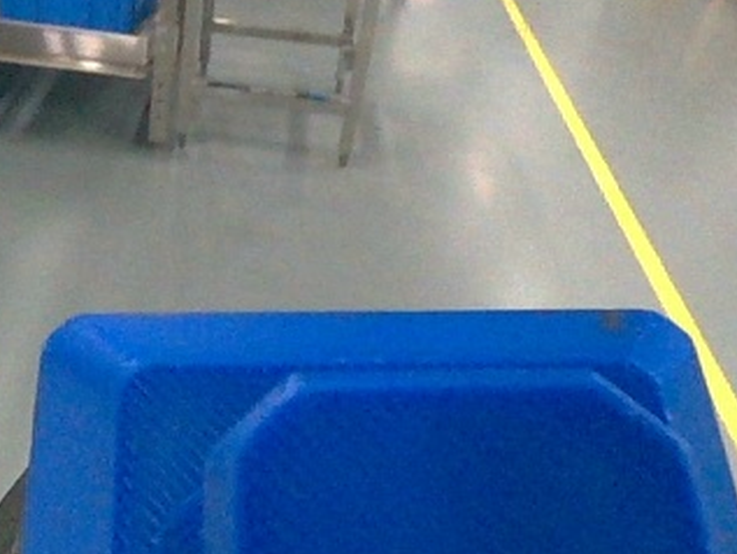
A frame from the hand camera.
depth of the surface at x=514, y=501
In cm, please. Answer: Roughly 6.5 centimetres
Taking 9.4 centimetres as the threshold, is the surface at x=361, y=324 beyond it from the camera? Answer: No
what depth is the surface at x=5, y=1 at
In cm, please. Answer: Roughly 222.8 centimetres
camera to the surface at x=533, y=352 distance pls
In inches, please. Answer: Roughly 2.7 inches
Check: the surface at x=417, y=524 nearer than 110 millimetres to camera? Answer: Yes
